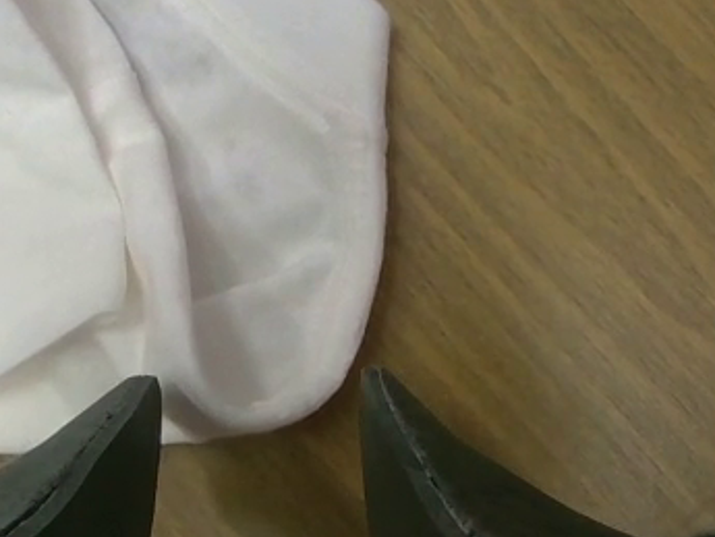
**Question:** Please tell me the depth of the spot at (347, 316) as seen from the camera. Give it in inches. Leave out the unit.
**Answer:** 6.9

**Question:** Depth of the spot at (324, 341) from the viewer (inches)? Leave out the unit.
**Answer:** 6.9

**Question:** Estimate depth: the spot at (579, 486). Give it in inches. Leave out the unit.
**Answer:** 6.9

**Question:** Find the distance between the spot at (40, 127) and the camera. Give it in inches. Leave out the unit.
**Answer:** 6.6

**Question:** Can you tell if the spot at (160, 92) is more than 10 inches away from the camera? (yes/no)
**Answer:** No

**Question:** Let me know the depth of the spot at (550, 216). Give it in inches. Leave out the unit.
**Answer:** 7.0

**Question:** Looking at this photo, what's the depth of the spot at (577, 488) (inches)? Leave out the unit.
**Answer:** 6.9

